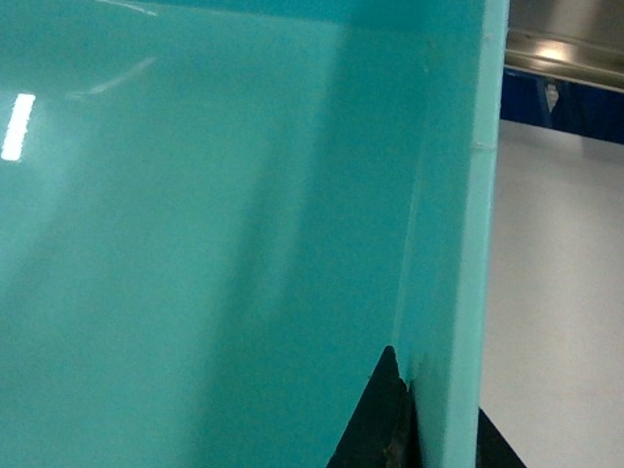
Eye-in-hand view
Please estimate how far pixel (380,29) lies from pixel (381,454).
(A) 16.6 cm
(B) 8.0 cm
Answer: (A)
Please estimate how far pixel (313,113) lies from pixel (175,422).
(A) 21.6 cm
(B) 11.2 cm
Answer: (B)
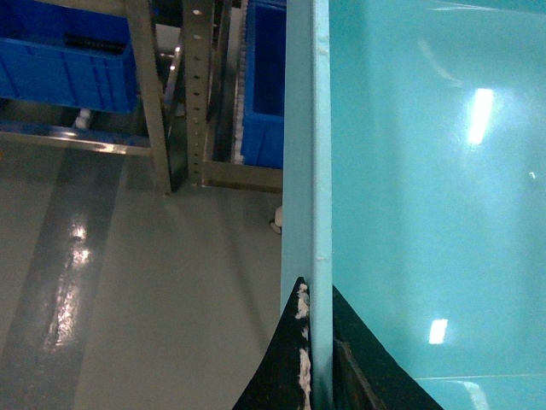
Please estimate how far pixel (355,213) lies from pixel (429,73).
(A) 32.2 cm
(B) 17.4 cm
(C) 9.3 cm
(D) 5.0 cm
Answer: (C)
Please estimate how far pixel (496,325) lies from the perforated post seen at (198,85).
(A) 78.8 cm
(B) 41.2 cm
Answer: (A)
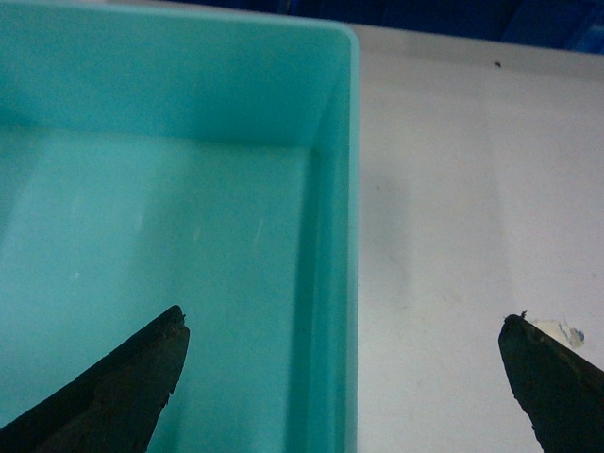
Please estimate how far the bin seen at (161,217) lies from pixel (244,52).
(A) 17.0 cm
(B) 8.3 cm
(C) 11.9 cm
Answer: (C)
Please estimate how far pixel (194,356) lies from pixel (538,411).
(A) 8.2 cm
(B) 5.5 cm
(C) 18.1 cm
(D) 12.2 cm
Answer: (C)
